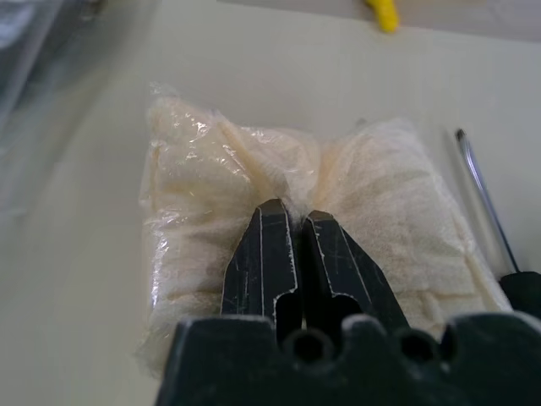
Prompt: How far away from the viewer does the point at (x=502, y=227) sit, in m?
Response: 0.174 m

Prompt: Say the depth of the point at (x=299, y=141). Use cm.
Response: 11.6 cm

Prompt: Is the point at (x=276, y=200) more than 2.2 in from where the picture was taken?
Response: yes

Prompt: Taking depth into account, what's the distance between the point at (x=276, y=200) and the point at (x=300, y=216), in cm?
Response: 0.9 cm

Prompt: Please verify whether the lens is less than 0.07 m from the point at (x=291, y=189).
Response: no

